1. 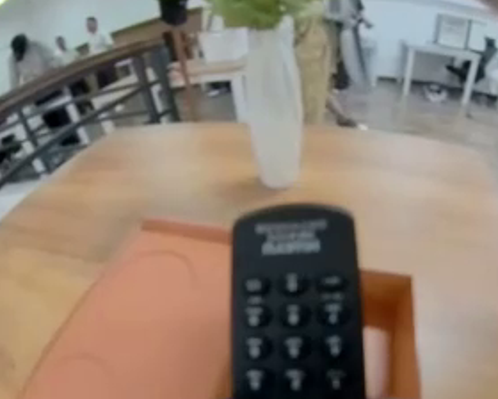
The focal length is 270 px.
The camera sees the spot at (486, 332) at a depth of 16.7 cm.
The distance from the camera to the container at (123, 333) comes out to 17.8 cm.
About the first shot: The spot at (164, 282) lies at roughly 21.0 cm from the camera.
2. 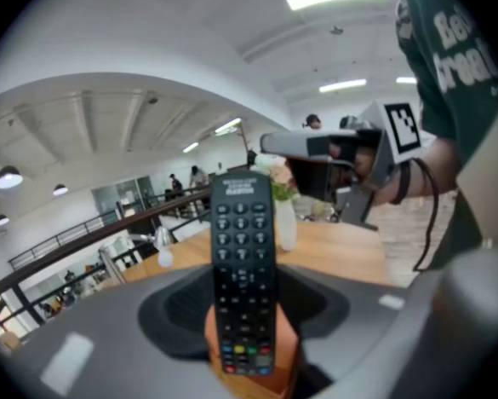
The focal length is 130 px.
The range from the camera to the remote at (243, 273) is 8.5 cm.
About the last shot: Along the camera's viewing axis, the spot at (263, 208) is 9.5 cm out.
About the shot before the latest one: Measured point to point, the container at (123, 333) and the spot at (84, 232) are 29.1 cm apart.
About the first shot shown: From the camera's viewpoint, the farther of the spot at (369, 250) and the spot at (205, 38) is the spot at (205, 38).
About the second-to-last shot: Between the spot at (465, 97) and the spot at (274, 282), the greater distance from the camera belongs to the spot at (465, 97).
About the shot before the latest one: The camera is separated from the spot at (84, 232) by 41.0 cm.
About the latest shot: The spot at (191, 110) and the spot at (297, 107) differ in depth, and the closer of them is the spot at (191, 110).
